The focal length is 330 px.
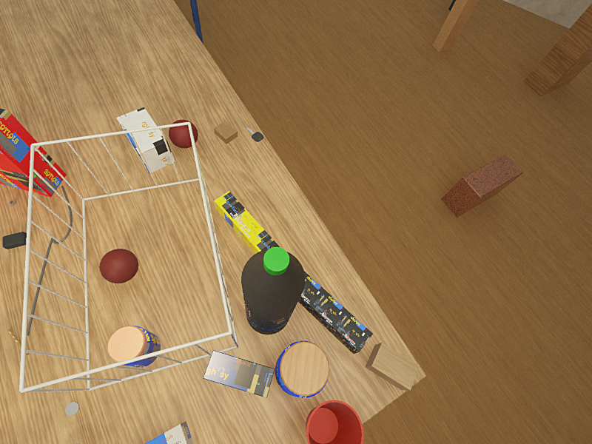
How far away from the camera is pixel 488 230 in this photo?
167.0 centimetres

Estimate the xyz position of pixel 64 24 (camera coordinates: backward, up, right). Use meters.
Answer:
(-0.961, 0.570, -0.666)

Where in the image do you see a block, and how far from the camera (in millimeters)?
(392, 366), 605 millimeters

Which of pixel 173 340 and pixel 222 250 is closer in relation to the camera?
pixel 173 340

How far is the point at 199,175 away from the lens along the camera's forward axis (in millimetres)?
567

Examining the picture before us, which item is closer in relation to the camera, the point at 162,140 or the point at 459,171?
the point at 162,140

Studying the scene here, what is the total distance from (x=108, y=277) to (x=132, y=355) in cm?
16.8

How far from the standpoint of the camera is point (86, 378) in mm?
462

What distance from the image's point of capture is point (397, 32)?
7.550 ft

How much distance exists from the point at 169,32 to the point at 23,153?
22.93 inches

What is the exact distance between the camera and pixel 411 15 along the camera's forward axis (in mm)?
2406

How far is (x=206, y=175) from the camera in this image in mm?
790

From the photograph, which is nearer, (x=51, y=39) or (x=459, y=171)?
(x=51, y=39)

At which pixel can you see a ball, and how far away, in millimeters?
(118, 266), 612 millimeters

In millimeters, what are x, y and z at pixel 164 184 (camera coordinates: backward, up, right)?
(-761, 85, -299)

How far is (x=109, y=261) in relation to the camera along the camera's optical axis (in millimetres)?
610

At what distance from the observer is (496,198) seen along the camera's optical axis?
176.2 cm

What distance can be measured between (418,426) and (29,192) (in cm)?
140.4

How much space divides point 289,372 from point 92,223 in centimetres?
51.6

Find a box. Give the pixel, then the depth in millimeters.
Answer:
(243, 223), 702 millimeters
